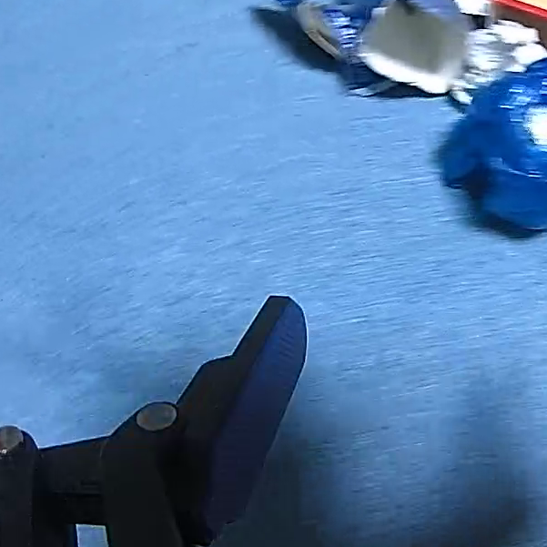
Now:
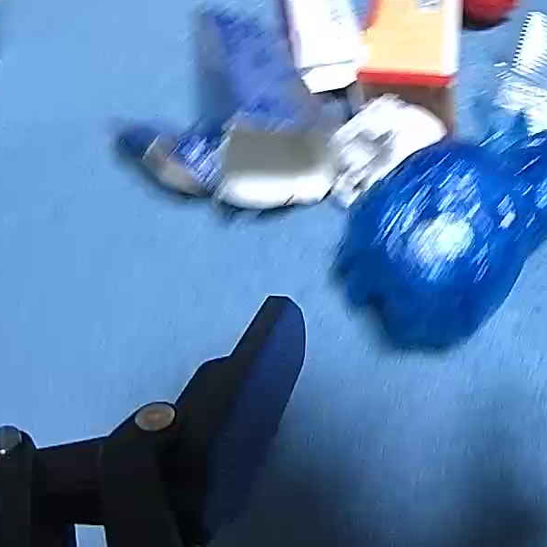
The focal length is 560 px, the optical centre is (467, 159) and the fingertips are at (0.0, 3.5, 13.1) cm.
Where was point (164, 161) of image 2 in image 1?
[310, 19]
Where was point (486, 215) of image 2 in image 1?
out of view
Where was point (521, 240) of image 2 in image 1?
out of view
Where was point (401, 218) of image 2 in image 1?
[524, 96]
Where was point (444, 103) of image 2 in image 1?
out of view
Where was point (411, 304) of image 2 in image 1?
[514, 171]
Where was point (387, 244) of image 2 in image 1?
[508, 113]
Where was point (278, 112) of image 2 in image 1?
[429, 0]
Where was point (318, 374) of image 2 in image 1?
[403, 230]
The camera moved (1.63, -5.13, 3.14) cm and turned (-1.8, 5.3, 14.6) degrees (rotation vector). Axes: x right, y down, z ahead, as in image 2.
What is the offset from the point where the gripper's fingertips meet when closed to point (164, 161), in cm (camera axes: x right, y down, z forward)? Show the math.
In image 1: (310, 19)
Lens distortion: large, but it has little effect on this depth
With the camera's turn undone = (310, 19) rotated by (1.8, -5.3, -14.6) degrees = (217, 48)
Disparity in y = 48 - 161 = -113 px
Pixels from centre = 48 - 159 = -111 px
Depth = (focal length * move down - pixels from centre * move ahead) / disparity = (560 * (-5.13) - (-111) * 3.14) / (-113) = (-2872.8 - (-348.54)) / (-113) = -2524.26 / (-113) = 22.3 cm
Right of the camera ~ -13.5 cm
Down from the camera ~ 0.1 cm
From the fingertips = (right, down, depth) - fingertips = (-13.5, 0.1, 22.3) - (0.0, 3.5, 13.1) = (-13.5, -3.4, 9.2) cm
Would closing now pinch that exact spot? no
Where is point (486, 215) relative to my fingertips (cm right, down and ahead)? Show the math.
In image 1: out of view, so can't triangulate
Depth by eye ~ 18.6 cm
Right of the camera = (x - centre x) * depth / focal length = (486 - 467) * 18.6 / 560 = 0.6 cm
Down from the camera = (y - centre y) * depth / focal length = (215 - 159) * 18.6 / 560 = 1.9 cm
From the fingertips = (right, down, depth) - fingertips = (0.6, 1.9, 18.6) - (0.0, 3.5, 13.1) = (0.6, -1.6, 5.5) cm
Would closing now pinch that exact spot? no
